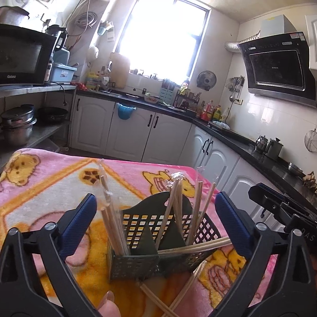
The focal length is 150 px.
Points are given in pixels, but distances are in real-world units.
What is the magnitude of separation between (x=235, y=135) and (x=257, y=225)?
1.260 m

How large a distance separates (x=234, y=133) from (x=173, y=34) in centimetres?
172.2

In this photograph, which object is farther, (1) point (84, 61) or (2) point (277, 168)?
(1) point (84, 61)

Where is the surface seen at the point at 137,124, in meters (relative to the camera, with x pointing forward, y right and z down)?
(1.477, -0.208, -0.344)

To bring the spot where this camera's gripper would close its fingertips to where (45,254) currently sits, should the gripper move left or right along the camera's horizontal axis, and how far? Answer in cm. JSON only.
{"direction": "left", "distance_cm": 4.3}

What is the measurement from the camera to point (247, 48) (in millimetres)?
1031

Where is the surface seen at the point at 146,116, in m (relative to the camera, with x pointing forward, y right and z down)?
(1.455, -0.121, -0.418)

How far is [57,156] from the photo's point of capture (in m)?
0.461

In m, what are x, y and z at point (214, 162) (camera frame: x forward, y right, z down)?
(1.097, 0.428, 0.033)

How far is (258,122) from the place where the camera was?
4.255 ft

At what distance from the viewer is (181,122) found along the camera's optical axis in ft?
5.063

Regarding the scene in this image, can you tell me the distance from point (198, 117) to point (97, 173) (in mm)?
1632

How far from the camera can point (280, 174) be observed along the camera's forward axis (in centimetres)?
55.7

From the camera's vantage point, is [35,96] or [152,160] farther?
[152,160]

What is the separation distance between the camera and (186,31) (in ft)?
5.375

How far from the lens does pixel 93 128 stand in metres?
1.425

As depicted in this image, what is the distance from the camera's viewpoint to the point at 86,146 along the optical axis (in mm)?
1497

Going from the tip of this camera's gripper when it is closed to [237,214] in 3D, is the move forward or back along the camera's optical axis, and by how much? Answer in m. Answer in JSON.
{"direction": "back", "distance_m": 0.048}

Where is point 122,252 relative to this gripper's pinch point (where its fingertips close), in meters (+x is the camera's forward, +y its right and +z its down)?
(0.021, -0.038, 0.082)

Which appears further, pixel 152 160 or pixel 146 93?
pixel 146 93

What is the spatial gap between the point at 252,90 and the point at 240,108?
12.47 inches

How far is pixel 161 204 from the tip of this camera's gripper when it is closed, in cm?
10.3

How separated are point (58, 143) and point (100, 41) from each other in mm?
1428

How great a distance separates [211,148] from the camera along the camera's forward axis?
3.818ft

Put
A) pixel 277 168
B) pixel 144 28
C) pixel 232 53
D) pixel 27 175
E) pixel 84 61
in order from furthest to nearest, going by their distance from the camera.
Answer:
pixel 232 53
pixel 144 28
pixel 84 61
pixel 277 168
pixel 27 175

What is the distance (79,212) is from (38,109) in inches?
59.29

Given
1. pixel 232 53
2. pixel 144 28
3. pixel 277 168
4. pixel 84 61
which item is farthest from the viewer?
pixel 232 53
